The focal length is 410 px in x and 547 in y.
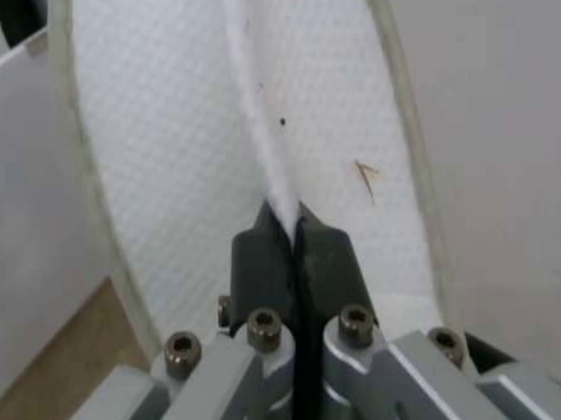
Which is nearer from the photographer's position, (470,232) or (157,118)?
(157,118)

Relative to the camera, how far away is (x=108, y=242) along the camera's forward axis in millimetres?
136

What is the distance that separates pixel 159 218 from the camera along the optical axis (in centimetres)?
13.7

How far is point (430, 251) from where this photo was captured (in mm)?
151

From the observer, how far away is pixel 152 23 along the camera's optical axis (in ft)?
0.44

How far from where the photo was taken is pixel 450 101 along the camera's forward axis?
0.49 metres

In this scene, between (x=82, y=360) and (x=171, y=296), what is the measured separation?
733 mm

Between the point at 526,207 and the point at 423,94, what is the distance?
0.15m

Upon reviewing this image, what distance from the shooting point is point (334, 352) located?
0.09m

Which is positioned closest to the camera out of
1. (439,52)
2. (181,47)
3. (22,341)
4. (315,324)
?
(315,324)

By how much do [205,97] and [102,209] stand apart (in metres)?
0.05

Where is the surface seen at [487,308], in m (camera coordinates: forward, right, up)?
(0.606, 0.294, -0.107)

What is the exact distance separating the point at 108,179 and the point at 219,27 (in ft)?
0.18

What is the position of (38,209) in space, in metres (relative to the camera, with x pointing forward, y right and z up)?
(0.749, -0.467, 0.001)

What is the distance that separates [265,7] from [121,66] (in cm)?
5.0

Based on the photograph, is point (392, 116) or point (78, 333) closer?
point (392, 116)

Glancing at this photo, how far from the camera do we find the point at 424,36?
470 mm

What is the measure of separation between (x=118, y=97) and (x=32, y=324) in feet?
2.65

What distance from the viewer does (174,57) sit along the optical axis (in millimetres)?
134

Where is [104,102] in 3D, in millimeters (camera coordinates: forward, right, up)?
(134, -59, 27)

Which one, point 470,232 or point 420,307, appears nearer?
point 420,307

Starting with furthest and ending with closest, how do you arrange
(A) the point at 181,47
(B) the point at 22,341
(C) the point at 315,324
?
(B) the point at 22,341, (A) the point at 181,47, (C) the point at 315,324

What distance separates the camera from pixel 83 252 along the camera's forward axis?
846 mm
